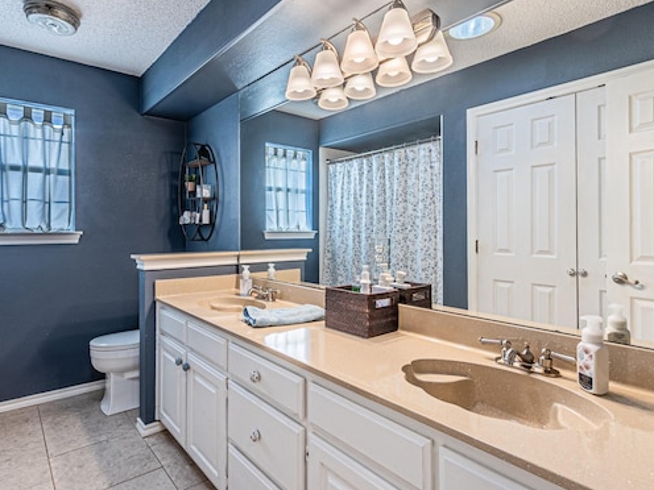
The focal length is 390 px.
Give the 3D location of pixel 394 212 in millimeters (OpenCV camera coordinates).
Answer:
(272, -135, 1620)

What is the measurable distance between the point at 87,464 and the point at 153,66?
2560 millimetres

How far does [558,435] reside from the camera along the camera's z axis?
2.64ft

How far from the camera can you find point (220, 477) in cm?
159

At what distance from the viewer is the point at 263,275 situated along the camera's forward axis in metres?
2.37

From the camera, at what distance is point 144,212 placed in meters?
2.97

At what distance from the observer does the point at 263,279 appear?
2.28m

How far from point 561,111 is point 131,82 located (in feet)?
9.66

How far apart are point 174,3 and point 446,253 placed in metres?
1.92

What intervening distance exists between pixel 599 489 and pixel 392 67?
4.82 feet

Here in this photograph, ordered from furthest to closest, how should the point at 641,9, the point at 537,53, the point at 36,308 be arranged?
1. the point at 36,308
2. the point at 537,53
3. the point at 641,9

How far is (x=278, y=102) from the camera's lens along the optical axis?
2.13 metres

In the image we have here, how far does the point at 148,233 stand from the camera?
9.82ft

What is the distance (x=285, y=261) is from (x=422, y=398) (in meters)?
1.39

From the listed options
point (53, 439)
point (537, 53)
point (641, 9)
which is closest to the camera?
point (641, 9)

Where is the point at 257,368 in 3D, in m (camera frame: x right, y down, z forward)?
(-0.25, 0.44, 1.37)

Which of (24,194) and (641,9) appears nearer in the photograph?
(641,9)

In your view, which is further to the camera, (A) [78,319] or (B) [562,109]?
(A) [78,319]

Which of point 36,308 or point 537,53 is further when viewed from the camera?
point 36,308

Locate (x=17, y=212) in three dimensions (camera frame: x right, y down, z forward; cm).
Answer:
(-207, -22, 240)

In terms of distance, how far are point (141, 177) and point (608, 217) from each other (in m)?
2.93

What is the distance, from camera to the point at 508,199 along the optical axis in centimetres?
131

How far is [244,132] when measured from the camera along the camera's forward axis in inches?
95.8
